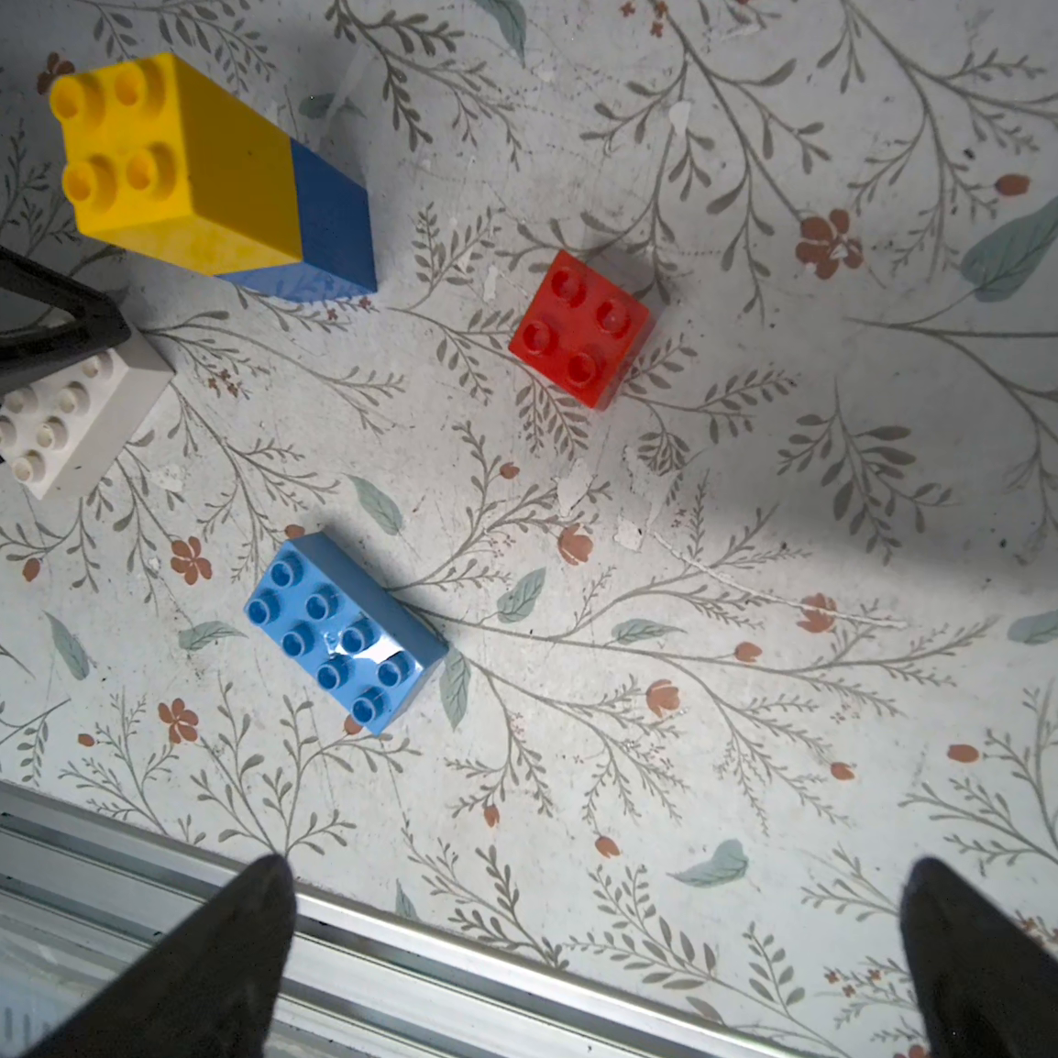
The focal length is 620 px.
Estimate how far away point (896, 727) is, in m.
0.197
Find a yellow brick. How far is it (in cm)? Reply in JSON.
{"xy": [181, 166], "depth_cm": 13.7}
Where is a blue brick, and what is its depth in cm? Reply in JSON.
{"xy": [322, 609], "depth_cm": 20.8}
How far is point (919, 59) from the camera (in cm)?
17.3
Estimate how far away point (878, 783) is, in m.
0.200
